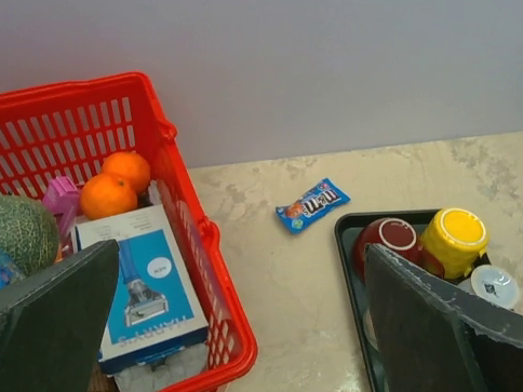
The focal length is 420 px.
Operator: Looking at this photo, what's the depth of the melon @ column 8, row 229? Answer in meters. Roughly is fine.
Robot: 0.47
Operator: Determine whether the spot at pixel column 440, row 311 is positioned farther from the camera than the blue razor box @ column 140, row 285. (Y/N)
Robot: N
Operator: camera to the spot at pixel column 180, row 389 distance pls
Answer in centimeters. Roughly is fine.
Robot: 34
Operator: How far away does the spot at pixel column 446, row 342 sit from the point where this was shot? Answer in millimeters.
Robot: 86
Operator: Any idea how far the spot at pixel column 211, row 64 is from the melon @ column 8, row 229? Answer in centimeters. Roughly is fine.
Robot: 36
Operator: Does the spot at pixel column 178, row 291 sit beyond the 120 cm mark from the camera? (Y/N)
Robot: N
